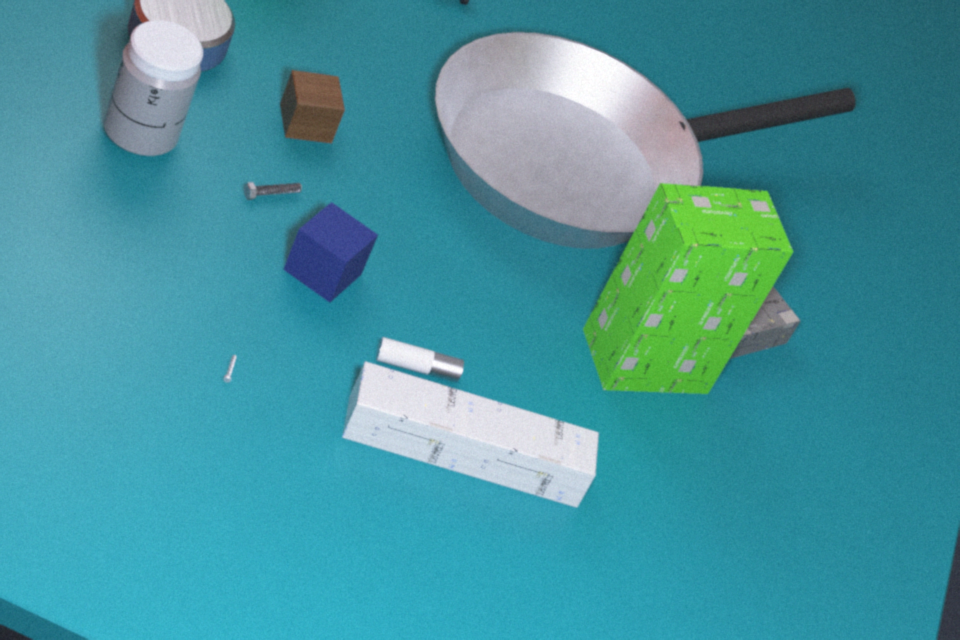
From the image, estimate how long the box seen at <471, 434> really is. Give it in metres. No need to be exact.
0.2

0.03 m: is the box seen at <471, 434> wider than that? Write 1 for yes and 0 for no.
1

